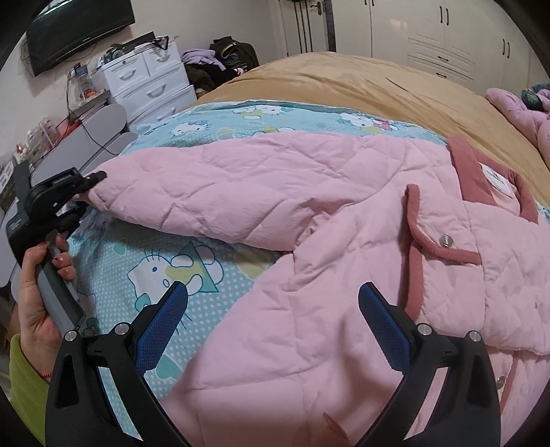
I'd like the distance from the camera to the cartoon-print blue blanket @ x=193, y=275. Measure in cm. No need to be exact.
20 centimeters
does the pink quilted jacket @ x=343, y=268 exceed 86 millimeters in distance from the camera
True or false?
True
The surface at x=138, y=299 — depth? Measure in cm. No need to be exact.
19 centimeters
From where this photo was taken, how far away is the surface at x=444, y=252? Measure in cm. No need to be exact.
13 centimeters
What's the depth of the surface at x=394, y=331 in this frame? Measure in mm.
68 millimeters
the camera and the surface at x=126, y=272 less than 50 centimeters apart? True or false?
True
